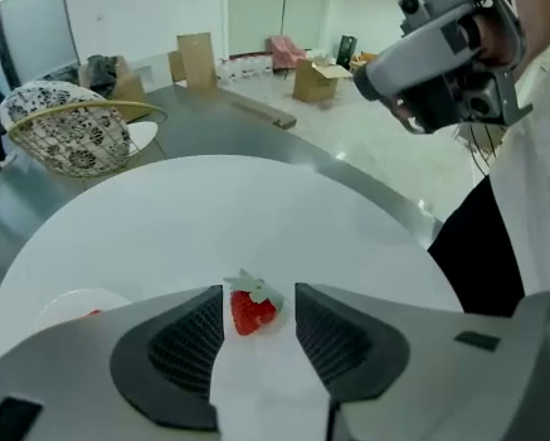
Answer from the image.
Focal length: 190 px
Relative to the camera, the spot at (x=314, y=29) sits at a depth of 3.58 meters.
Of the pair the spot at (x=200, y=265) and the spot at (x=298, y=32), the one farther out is the spot at (x=298, y=32).
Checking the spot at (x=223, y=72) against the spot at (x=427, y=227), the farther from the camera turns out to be the spot at (x=223, y=72).
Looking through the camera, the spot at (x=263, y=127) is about 1.59 meters away.
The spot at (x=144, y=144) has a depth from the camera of 0.53 meters.
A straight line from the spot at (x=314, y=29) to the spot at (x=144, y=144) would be 5.86 meters long.
